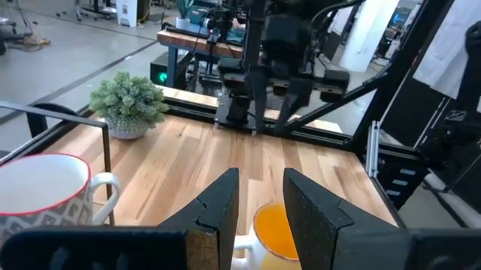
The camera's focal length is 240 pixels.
**If a level laser beam moves downward across the image from its top, which of the mug at (49,184) or the white handle at (243,244) does it cross first?
[1] the white handle
[2] the mug**
[2] the mug

**If the mug at (49,184) were mistakenly moved to exactly where the white handle at (243,244) is, would it shift to the right or left?
[1] right
[2] left**
[1] right

**Plotting raw top-origin pixel (x, y) centers on a standard y-up chart, which point sits nearer the chart's bottom, the mug at (49,184) or the white handle at (243,244)?
[1] the white handle
[2] the mug**
[2] the mug

**If this photo were cropped to just its left half, would most of the mug at (49,184) survive the crop?
[1] no
[2] yes**
[2] yes

